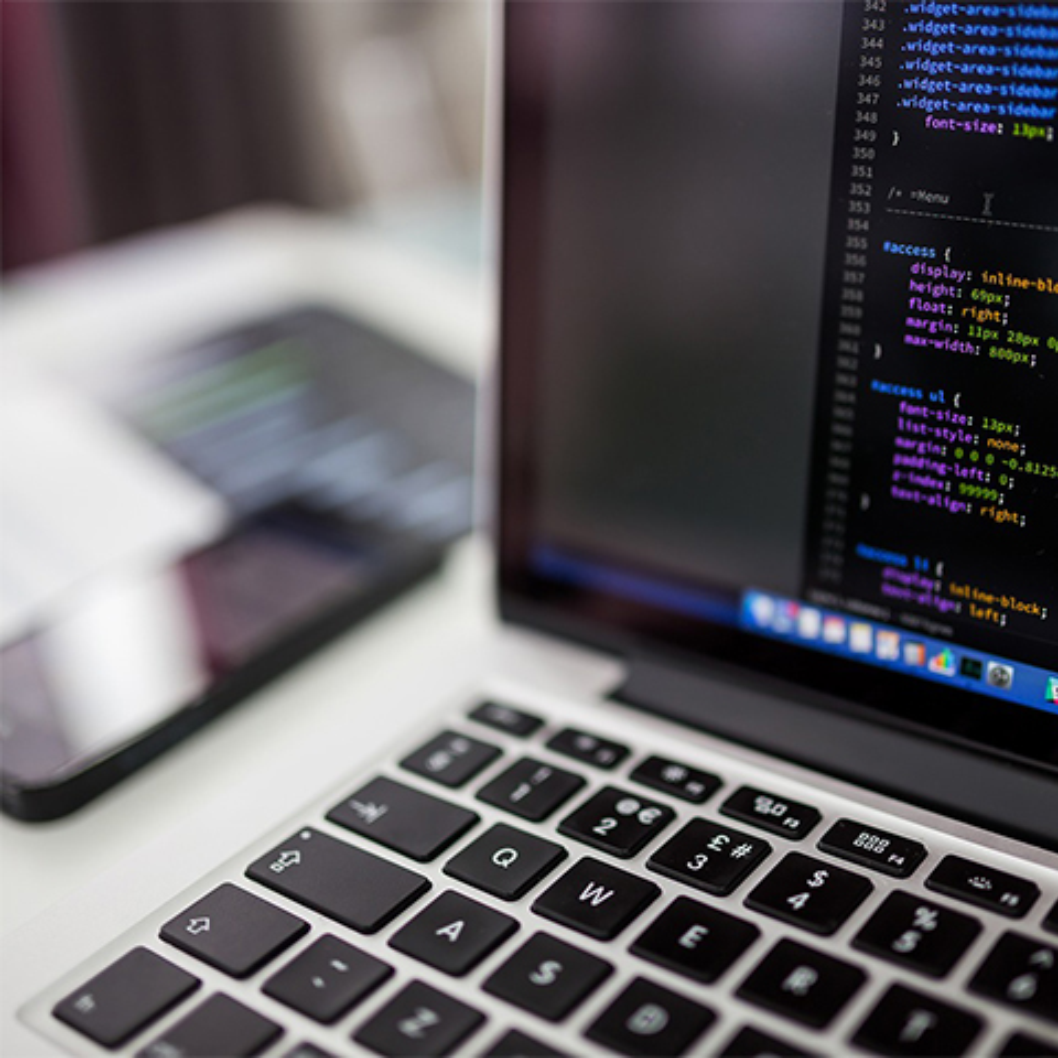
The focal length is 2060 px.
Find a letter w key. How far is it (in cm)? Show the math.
Location: (596, 898)
Opposite edges: (534, 904), (660, 893)
Apparent size = √((660 - 534)² + (904 - 893)²) = 126 px
True size ≈ 2.0 cm
Distance = focal length · true size / apparent size = 2060 · 2.0 / 126 = 32.7 cm
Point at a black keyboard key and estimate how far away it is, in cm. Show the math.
Location: (338, 880)
Opposite edges: (256, 860), (413, 900)
Apparent size = √((413 - 256)² + (900 - 860)²) = 162 px
True size ≈ 2.6 cm
Distance = focal length · true size / apparent size = 2060 · 2.6 / 162 = 33.1 cm
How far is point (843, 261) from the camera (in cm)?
34.6
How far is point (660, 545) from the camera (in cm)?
38.2
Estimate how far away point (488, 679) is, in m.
0.391
